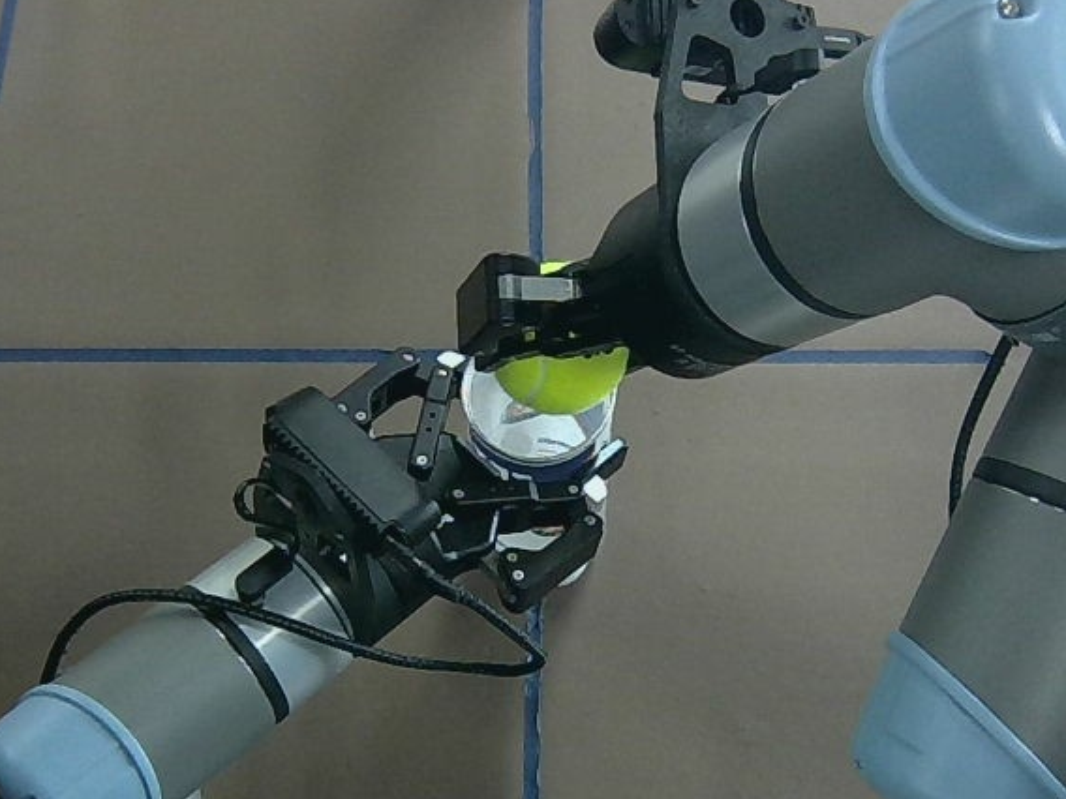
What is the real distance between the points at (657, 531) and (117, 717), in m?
0.408
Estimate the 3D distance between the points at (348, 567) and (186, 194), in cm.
48.9
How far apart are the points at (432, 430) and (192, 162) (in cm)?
41.8
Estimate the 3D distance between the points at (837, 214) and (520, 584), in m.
0.294
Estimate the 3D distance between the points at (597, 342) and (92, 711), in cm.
25.3
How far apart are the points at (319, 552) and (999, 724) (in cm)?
30.1
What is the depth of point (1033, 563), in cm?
38.6
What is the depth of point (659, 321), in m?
0.467
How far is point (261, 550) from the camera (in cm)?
58.5
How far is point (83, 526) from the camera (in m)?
0.854
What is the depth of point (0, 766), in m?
0.522
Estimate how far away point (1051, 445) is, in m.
0.389
